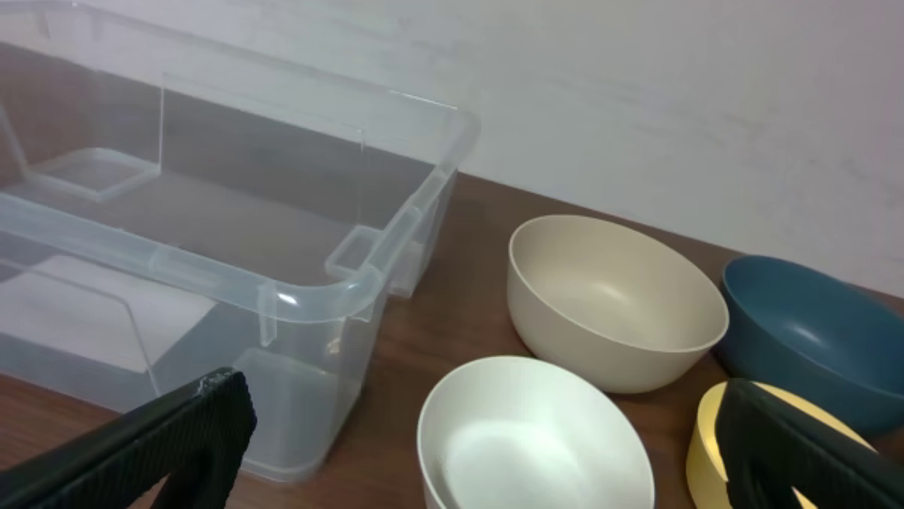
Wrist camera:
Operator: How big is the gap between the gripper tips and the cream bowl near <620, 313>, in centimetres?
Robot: Measured from the fingertips, the cream bowl near <620, 313> is 35cm away.
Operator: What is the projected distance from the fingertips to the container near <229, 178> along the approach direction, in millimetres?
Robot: The gripper's remaining advance to be level with the container near <229, 178> is 368mm.
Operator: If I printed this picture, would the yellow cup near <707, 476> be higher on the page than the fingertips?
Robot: No.
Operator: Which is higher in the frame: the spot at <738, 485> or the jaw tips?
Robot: The jaw tips are higher in the frame.
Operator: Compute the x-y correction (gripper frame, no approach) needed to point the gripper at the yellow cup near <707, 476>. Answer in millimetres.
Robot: The alignment correction needed for the yellow cup near <707, 476> in the tool frame is 125mm right and 158mm down.
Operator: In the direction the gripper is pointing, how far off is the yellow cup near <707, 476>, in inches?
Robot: Along the tool axis, the yellow cup near <707, 476> sits beyond the tool tip by 5in.
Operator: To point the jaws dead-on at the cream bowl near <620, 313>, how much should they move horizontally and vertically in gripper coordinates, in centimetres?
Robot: Aligning the claw with the cream bowl near <620, 313> in the end effector's frame takes 12cm right and 17cm down.
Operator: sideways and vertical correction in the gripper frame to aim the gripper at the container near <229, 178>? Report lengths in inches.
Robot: The in-plane displacement from the gripper axis to the container near <229, 178> amounts to 9in left and 3in down.
